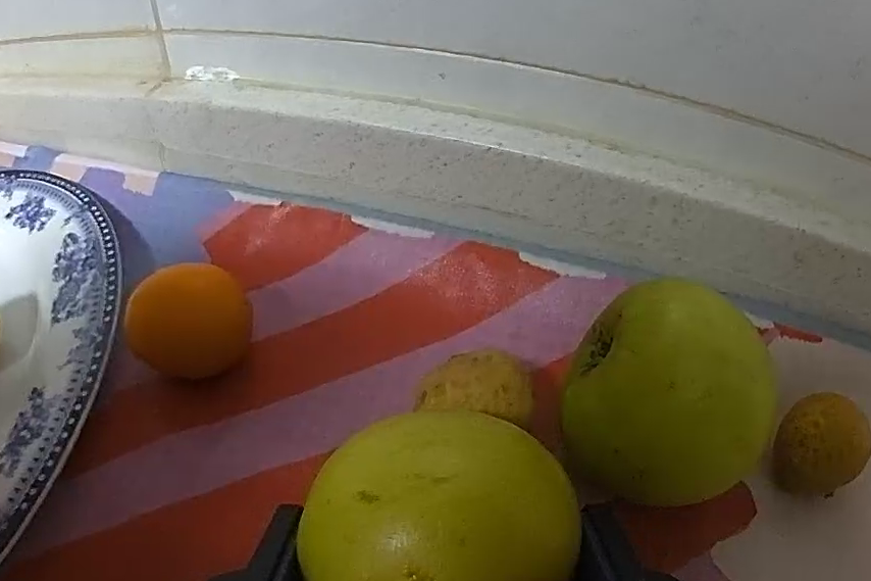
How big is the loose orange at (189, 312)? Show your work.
Real size ≈ 3.1 cm
Edge pixels: (189, 262), (189, 382)
Size in pixels = 382 - 262 = 120 px
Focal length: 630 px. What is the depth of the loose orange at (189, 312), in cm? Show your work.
Distance = focal length × real size / size in pixels = 630 × 3.1 / 120 = 16.3 cm
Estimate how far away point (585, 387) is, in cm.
12.9
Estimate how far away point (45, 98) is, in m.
0.20
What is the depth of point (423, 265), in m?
0.18
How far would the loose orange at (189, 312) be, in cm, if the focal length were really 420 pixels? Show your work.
Distance = focal length × real size / size in pixels = 420 × 3.1 / 120 = 10.8 cm
